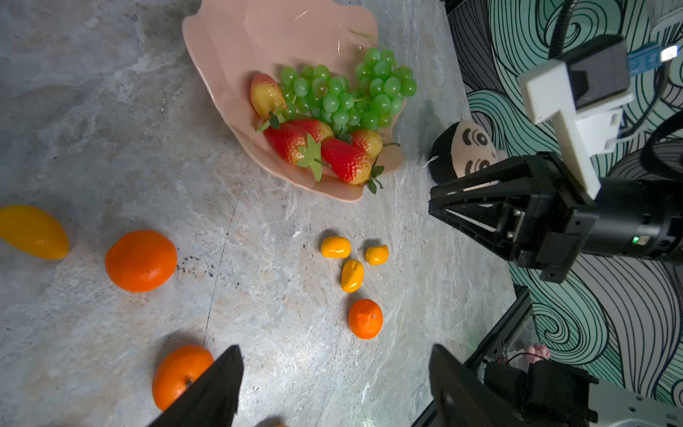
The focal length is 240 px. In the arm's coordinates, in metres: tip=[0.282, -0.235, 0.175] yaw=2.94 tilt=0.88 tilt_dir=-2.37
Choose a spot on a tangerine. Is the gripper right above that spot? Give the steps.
Tangerine: at (141, 260)
Where the gripper would land: (238, 308)
Error right in the picture ≈ -0.077 m
Error up in the picture ≈ 0.038 m
Picture right, in the arm's axes = (cos(yaw), sin(yaw)) = (cos(2.94), sin(2.94)) = (-0.980, 0.200)
Picture up, in the arm's axes = (-sin(yaw), cos(yaw)) = (-0.200, -0.980)
Move = error right · picture right + error up · picture up = -0.077 · (-0.980, 0.200) + 0.038 · (-0.200, -0.980) = (0.068, -0.053) m
Target = tip + move = (0.282, -0.235) + (0.068, -0.053) = (0.350, -0.288) m
Distance to move = √(0.068² + (-0.053)²) = 0.086 m
Lined up (within 0.02 m)? 0.086 ≥ 0.02, so no
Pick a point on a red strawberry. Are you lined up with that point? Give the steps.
Red strawberry: at (266, 94)
Where the gripper would land: (238, 308)
Error right in the picture ≈ -0.001 m
Error up in the picture ≈ 0.188 m
Picture right, in the arm's axes = (cos(yaw), sin(yaw)) = (cos(2.94), sin(2.94)) = (-0.980, 0.200)
Picture up, in the arm's axes = (-sin(yaw), cos(yaw)) = (-0.200, -0.980)
Move = error right · picture right + error up · picture up = -0.001 · (-0.980, 0.200) + 0.188 · (-0.200, -0.980) = (-0.037, -0.184) m
Target = tip + move = (0.282, -0.235) + (-0.037, -0.184) = (0.245, -0.419) m
Distance to move = √((-0.037)² + (-0.184)²) = 0.188 m
Lined up (within 0.02 m)? 0.188 ≥ 0.02, so no
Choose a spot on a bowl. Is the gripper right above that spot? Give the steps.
Bowl: at (245, 37)
Where the gripper would land: (238, 308)
Error right in the picture ≈ -0.021 m (as if seen from straight overhead; perspective puts the point's pixel right of the landing spot)
Error up in the picture ≈ 0.257 m
Picture right, in the arm's axes = (cos(yaw), sin(yaw)) = (cos(2.94), sin(2.94)) = (-0.980, 0.200)
Picture up, in the arm's axes = (-sin(yaw), cos(yaw)) = (-0.200, -0.980)
Move = error right · picture right + error up · picture up = -0.021 · (-0.980, 0.200) + 0.257 · (-0.200, -0.980) = (-0.031, -0.256) m
Target = tip + move = (0.282, -0.235) + (-0.031, -0.256) = (0.251, -0.491) m
Distance to move = √((-0.031)² + (-0.256)²) = 0.258 m
Lined up (within 0.02 m)? 0.258 ≥ 0.02, so no
